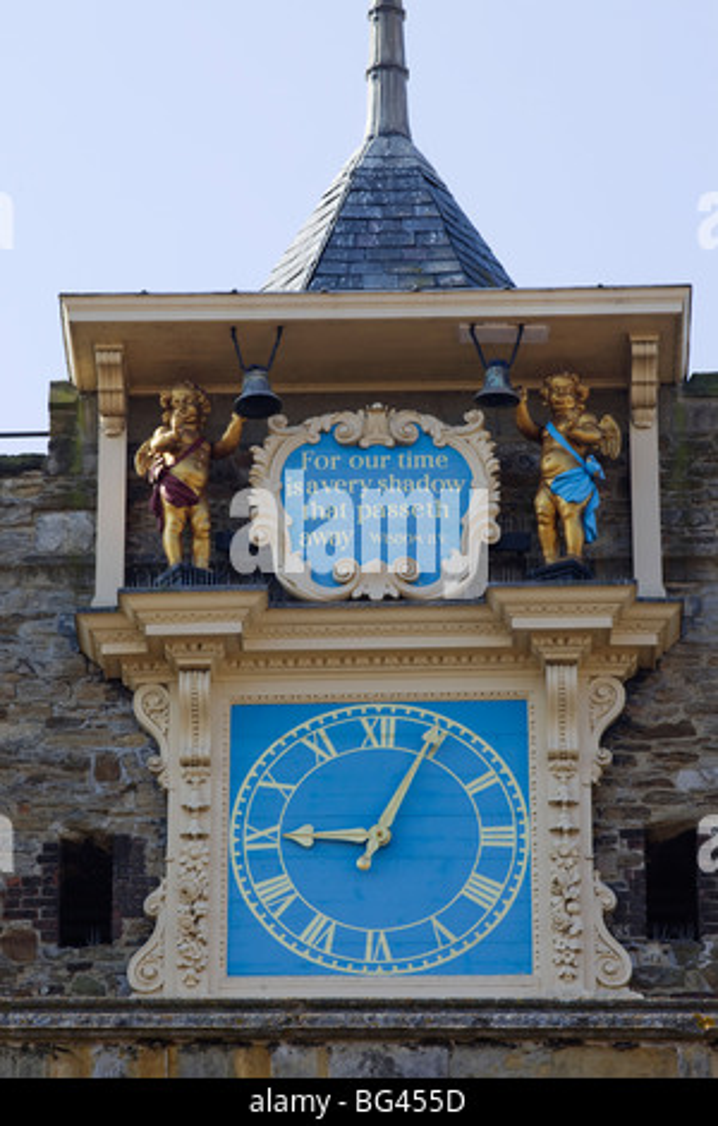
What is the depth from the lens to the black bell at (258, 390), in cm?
2084.4
